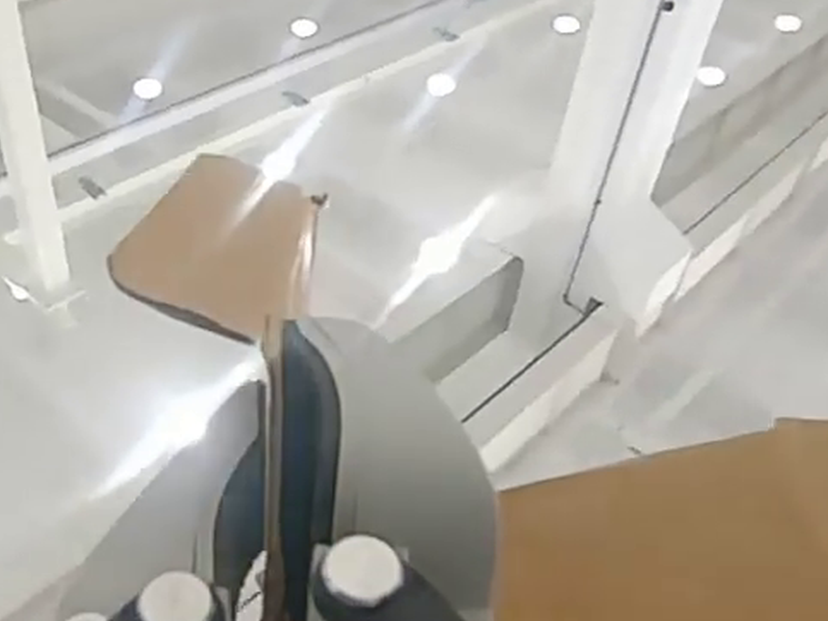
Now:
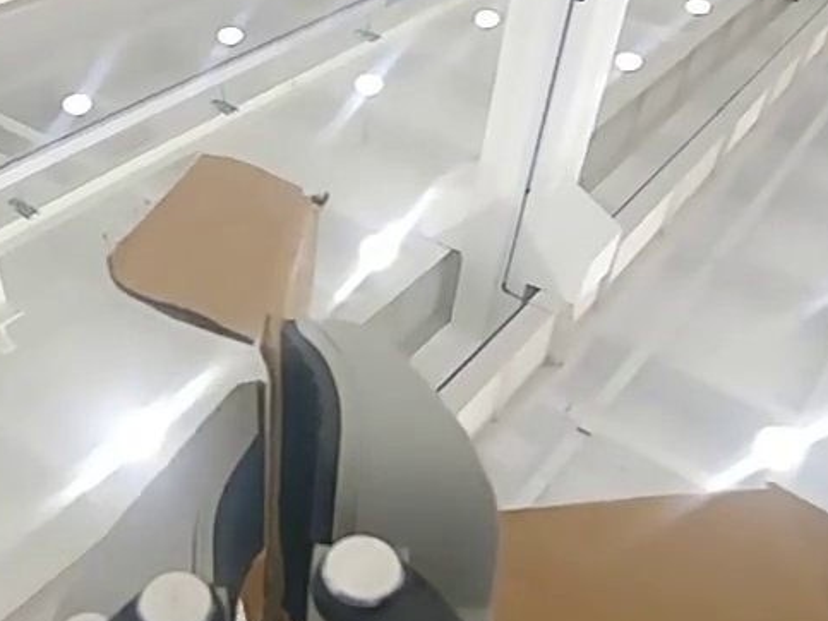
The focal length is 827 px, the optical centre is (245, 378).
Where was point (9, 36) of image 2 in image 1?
[85, 17]
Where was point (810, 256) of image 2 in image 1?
out of view
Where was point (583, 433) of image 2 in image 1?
[635, 452]
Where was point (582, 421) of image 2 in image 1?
[634, 440]
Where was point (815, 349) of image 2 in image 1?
out of view
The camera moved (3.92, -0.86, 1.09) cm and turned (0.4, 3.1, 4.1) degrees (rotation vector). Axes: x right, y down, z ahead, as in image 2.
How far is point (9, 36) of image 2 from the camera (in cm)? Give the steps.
Match in image 1: (85, 17)
Lens distortion: small
With the camera's turn undone = (85, 17) rotated by (-0.4, -3.1, -4.1) degrees = (13, 33)
Disparity in x = 13 - 9 = 4 px, too small to triangulate
Depth by eye ≈ 574.6 cm
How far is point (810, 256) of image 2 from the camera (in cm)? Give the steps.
Match in image 1: out of view, so can't triangulate
Depth by eye ≈ 499.1 cm
